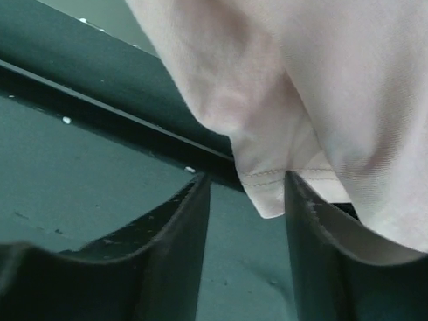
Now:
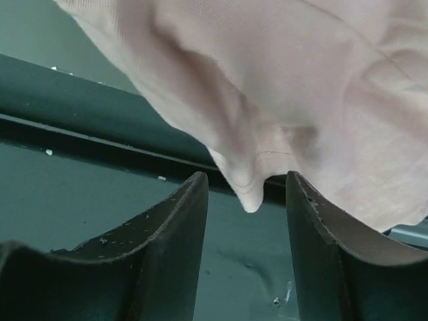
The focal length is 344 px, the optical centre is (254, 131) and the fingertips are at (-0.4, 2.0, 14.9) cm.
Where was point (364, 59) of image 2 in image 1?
out of view
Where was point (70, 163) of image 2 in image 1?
[88, 137]
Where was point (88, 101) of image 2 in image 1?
[119, 66]
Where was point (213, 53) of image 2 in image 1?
[269, 24]
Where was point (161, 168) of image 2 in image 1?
[190, 157]
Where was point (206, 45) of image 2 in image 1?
[263, 12]
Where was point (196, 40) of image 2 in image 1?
[251, 4]
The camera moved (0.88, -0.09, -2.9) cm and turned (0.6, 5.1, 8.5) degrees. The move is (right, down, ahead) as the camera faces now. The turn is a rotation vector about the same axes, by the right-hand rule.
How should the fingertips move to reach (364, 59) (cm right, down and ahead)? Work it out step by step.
Match in image 1: out of view, so can't triangulate
Depth ~ 15.2 cm
Right of the camera = (x - centre x) * depth / focal length = (364 - 254) * 15.2 / 344 = 4.9 cm
Down from the camera = (y - centre y) * depth / focal length = (59 - 131) * 15.2 / 344 = -3.2 cm
Offset = (right, down, depth) - fingertips = (4.9, -3.2, 15.2) - (-0.4, 2.0, 14.9) = (5.3, -5.2, 0.3) cm
Is that point where the fingertips would close? no
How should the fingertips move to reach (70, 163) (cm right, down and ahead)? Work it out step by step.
Match in image 1: (88, 137)
Lens distortion: small
Without the rotation = (88, 137) rotated by (-0.6, -5.1, -8.5) degrees = (52, 169)
Shift in x = 52 - 70 = -18 px
Pixels from centre = 52 - 254 = -202 px
Depth = (focal length * move right - pixels from centre * move ahead) / shift = (344 * 0.88 - (-202) * (-2.9)) / (-18) = (302.72 - 585.8) / (-18) = -283.08 / (-18) = 15.7 cm
Right of the camera = (x - centre x) * depth / focal length = (70 - 254) * 15.7 / 344 = -8.4 cm
Down from the camera = (y - centre y) * depth / focal length = (163 - 131) * 15.7 / 344 = 1.5 cm
Offset = (right, down, depth) - fingertips = (-8.4, 1.5, 15.7) - (-0.4, 2.0, 14.9) = (-8.0, -0.5, 0.8) cm
Is that point where the fingertips would close? no
